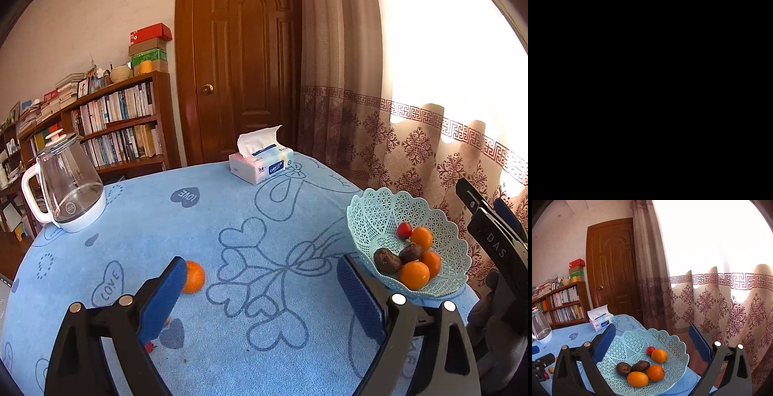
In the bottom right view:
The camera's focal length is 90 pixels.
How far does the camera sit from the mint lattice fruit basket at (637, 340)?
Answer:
~26.9 centimeters
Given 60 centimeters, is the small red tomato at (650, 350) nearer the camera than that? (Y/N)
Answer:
Y
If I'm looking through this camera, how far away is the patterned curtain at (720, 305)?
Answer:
~32.9 centimeters
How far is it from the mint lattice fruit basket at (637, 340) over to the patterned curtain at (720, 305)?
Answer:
~36.9 centimeters
